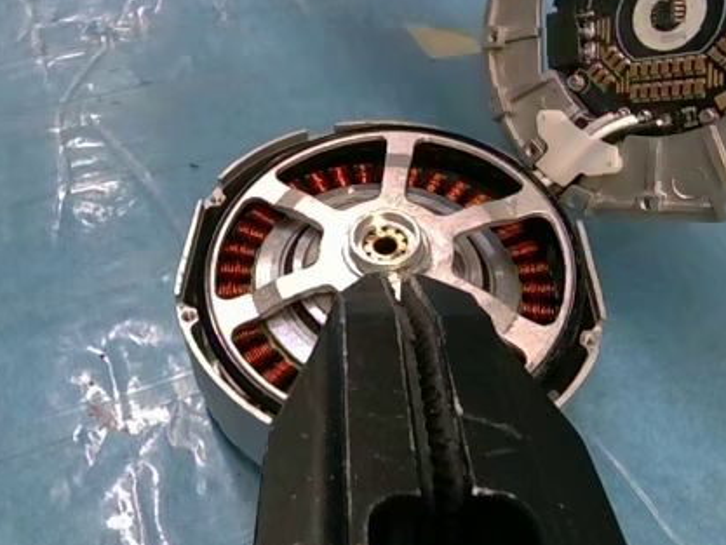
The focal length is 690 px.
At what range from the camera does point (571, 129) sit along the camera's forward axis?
0.158 m

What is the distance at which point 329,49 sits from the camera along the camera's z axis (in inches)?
10.03

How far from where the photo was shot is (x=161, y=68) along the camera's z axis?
0.788 ft

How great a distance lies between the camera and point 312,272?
13.8 centimetres

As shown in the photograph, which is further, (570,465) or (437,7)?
(437,7)

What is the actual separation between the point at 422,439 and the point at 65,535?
0.353 feet

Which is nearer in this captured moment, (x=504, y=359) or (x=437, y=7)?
(x=504, y=359)

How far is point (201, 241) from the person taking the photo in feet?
0.475

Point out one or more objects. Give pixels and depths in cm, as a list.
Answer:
- spoked rotor (378, 242): 13.6 cm

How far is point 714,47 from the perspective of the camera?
0.140 metres

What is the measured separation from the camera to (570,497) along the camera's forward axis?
0.063 meters

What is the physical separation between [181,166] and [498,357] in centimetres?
15.7

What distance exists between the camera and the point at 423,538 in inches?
2.54

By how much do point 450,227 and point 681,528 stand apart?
8.1 centimetres

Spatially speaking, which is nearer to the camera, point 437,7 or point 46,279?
point 46,279

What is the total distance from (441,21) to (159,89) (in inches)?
4.61

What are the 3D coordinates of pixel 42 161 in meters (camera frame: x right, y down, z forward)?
(-0.101, -0.035, 0.207)

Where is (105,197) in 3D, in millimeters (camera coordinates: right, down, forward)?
(-77, -22, 199)
